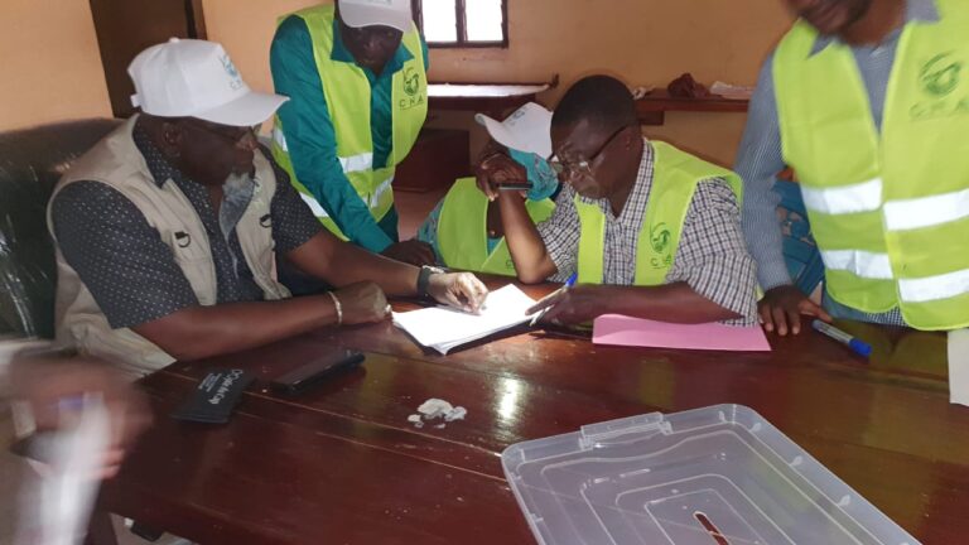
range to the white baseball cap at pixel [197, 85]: 1.6 meters
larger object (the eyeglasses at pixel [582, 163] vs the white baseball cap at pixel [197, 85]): the white baseball cap
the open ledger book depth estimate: 1.7 meters
